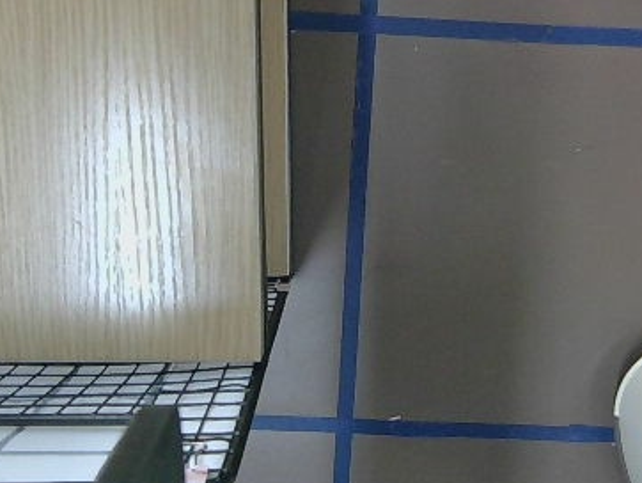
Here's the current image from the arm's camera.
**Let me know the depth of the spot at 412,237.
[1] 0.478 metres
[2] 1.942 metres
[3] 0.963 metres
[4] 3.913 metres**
1

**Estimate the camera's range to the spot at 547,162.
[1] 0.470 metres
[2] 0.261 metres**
1

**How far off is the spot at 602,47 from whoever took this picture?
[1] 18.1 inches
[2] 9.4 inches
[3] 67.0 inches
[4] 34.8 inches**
1

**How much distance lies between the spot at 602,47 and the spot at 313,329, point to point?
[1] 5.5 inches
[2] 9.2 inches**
2

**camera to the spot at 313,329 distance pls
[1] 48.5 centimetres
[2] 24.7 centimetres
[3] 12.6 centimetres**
1

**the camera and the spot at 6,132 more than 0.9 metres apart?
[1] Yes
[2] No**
2

